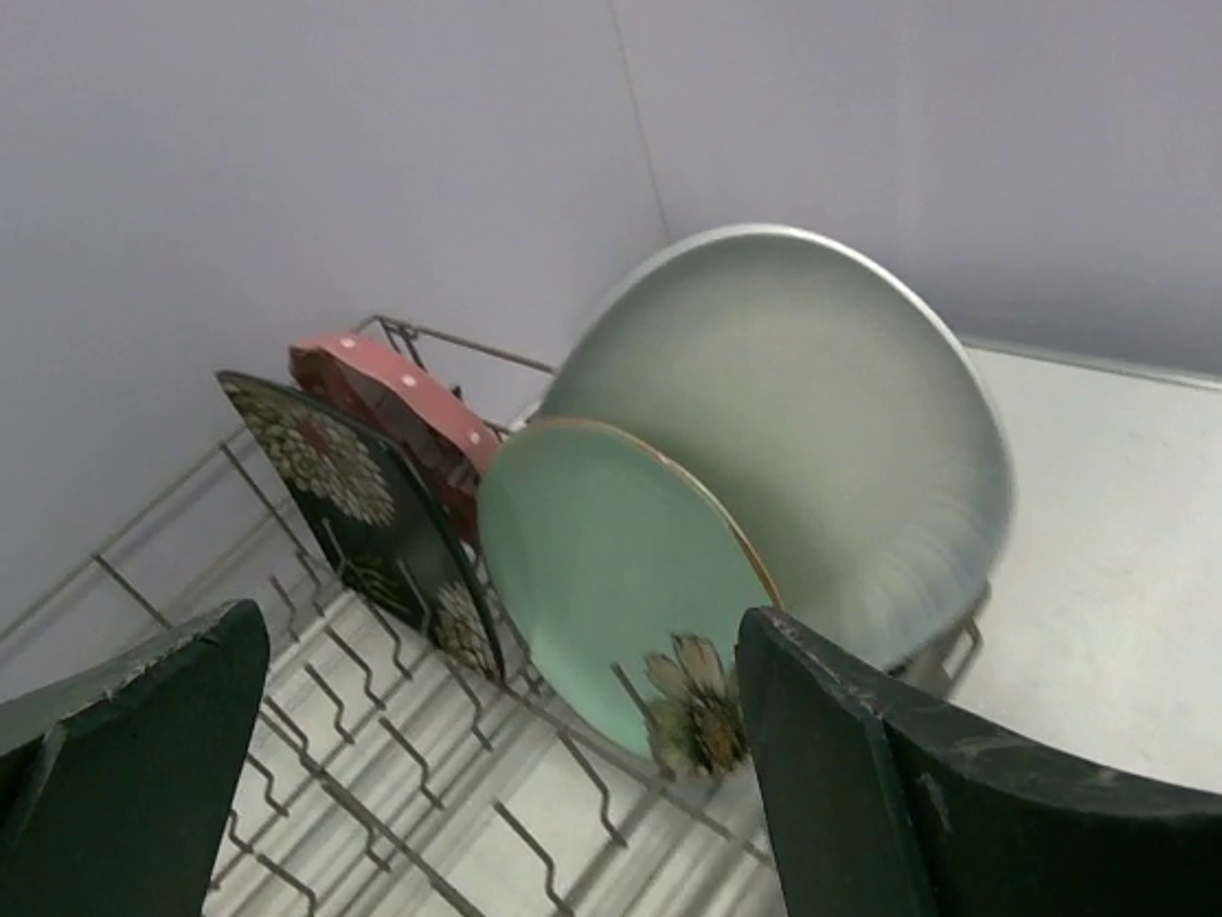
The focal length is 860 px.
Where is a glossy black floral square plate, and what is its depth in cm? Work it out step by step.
Location: (380, 529)
Endpoints: (282, 387), (483, 674)
Apparent size = sqrt((483 - 282)^2 + (674 - 387)^2) = 350 px
Actual size: about 20.8 cm
Distance = focal length * actual size / apparent size = 860 * 20.8 / 350 = 51.1 cm
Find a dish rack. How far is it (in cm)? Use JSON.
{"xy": [453, 869], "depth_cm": 49.5}
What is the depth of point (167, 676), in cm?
11.2
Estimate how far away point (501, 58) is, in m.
0.645
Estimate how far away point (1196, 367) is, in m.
0.593
